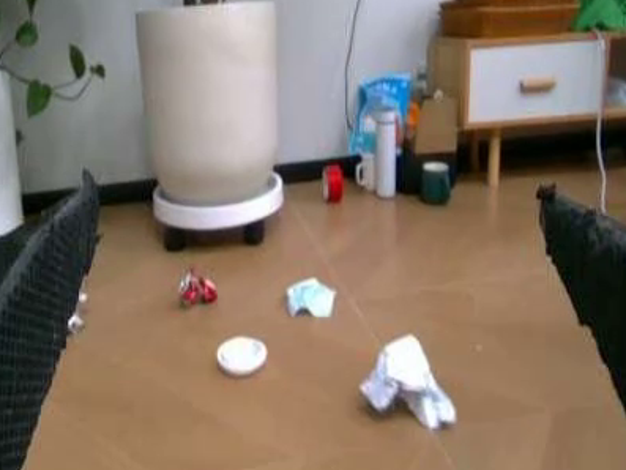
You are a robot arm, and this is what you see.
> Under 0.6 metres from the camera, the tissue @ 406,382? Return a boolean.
False
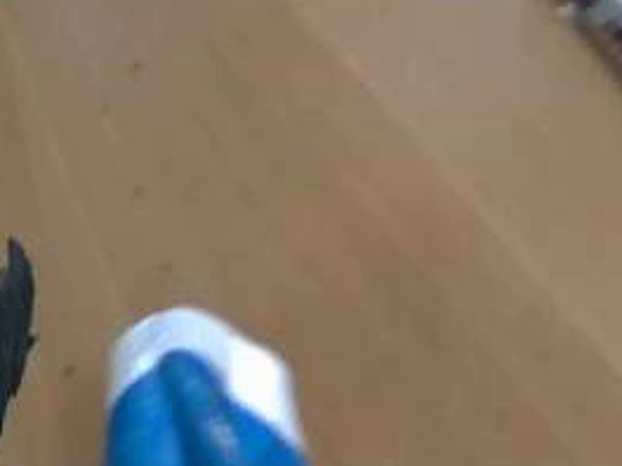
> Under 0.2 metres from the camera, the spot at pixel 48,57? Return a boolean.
False
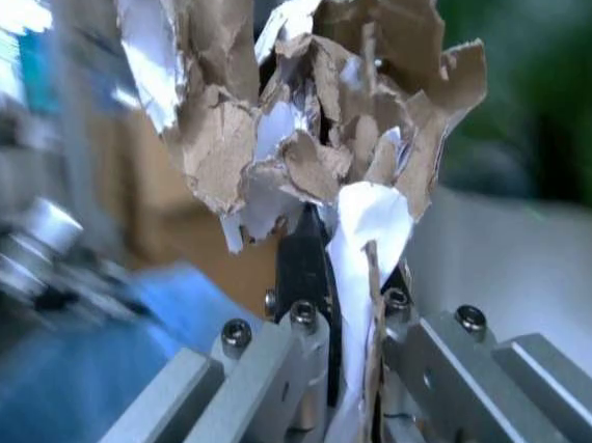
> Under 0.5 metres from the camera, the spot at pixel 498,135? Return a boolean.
True
